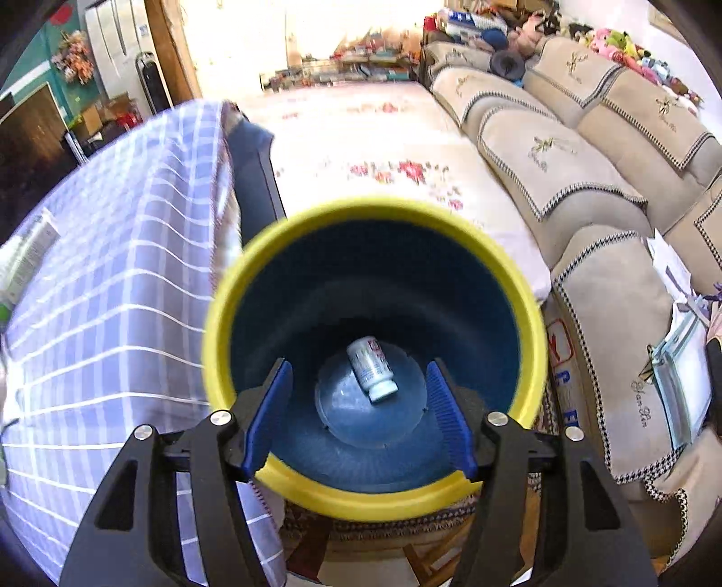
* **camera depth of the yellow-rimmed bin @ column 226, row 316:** 17.4 cm.
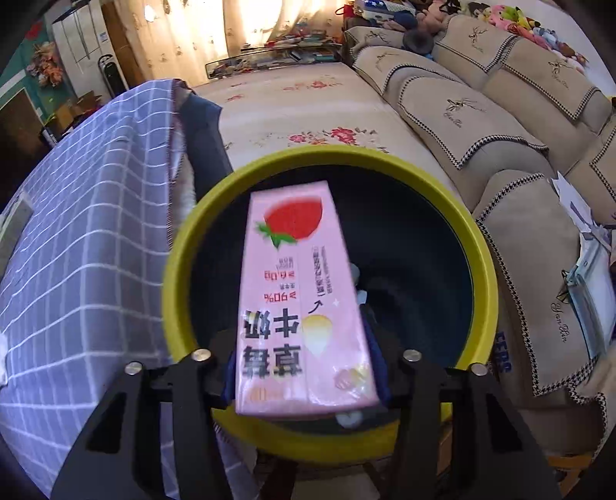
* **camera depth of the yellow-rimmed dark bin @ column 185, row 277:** 14.7 cm.
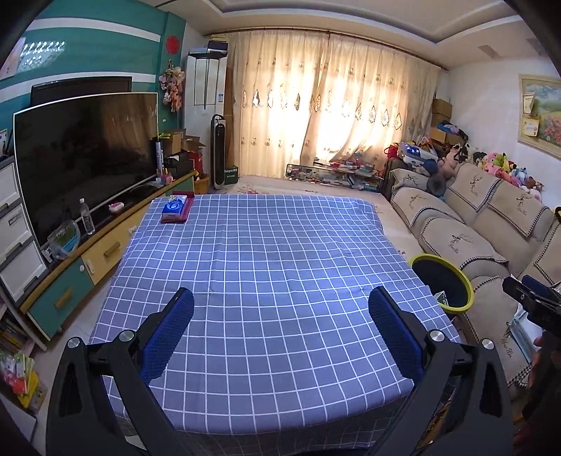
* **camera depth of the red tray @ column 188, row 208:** 53.7 cm.
